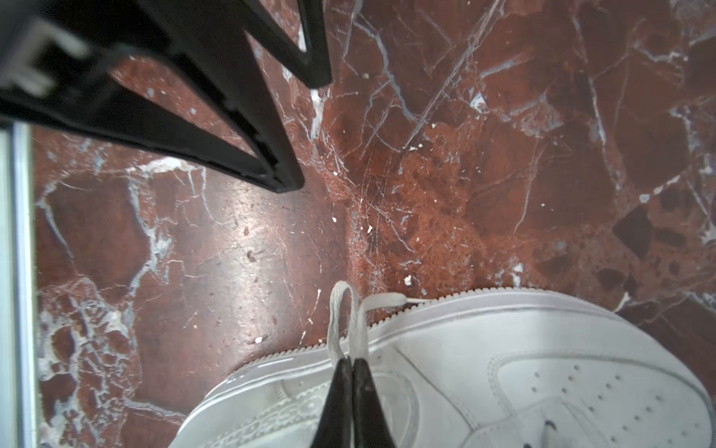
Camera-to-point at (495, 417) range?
11.0 cm
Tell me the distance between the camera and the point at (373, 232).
17.7 cm
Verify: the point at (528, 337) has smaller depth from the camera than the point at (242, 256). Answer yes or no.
yes
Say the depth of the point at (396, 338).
14.3 cm
